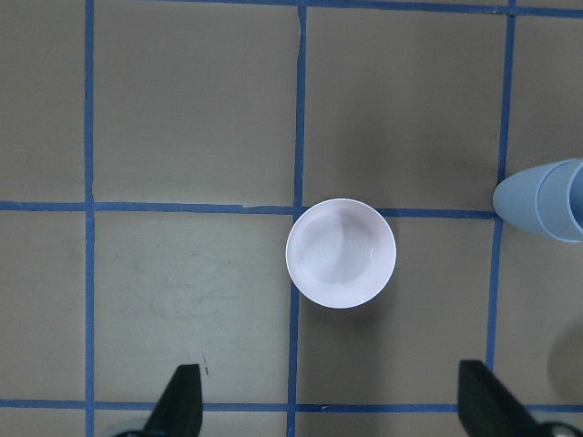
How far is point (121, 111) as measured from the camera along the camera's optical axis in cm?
48.7

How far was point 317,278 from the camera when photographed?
0.505 metres

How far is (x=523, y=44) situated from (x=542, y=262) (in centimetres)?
26.2

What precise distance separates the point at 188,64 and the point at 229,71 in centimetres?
4.8

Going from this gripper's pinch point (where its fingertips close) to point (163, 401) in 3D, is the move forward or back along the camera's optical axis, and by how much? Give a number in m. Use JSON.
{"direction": "back", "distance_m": 0.040}

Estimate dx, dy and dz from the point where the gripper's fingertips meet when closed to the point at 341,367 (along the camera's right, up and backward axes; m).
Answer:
(0.045, -0.122, -0.353)

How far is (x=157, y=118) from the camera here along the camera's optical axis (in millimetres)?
489

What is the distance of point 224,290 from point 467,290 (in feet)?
0.964

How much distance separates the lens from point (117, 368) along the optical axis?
505mm

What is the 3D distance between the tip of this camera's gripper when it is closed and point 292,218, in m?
0.346

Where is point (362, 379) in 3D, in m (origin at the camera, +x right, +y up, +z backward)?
(0.083, -0.194, -0.515)

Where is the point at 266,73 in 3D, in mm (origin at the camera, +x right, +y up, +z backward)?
(-32, 170, -490)

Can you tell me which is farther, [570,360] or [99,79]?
[570,360]

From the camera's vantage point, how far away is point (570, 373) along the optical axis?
524mm

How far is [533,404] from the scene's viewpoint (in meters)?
0.525

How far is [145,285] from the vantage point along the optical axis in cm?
50.0

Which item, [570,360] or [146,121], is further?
[570,360]

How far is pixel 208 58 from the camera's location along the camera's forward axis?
487 millimetres

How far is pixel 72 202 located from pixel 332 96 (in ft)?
1.074

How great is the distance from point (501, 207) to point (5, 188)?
0.570 meters

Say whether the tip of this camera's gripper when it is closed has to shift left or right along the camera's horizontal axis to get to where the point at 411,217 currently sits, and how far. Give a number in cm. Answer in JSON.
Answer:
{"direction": "right", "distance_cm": 12.8}

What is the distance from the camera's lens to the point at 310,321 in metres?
0.509

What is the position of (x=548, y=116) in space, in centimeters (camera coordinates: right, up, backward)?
(30.4, 12.4, -50.3)

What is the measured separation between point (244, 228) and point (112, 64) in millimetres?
242
